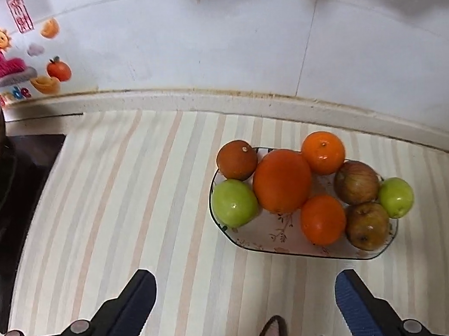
Suppose a robot labels objects in order along a horizontal pass, and the green fruit located at x=233, y=201 gets a later label than the green apple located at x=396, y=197. Did it start at the left or right?
(1) left
(2) right
=> 2
In a horizontally flipped copy of this photo, which side of the green apple would the green fruit located at x=233, y=201 be on: right or left?
(1) left
(2) right
=> 2
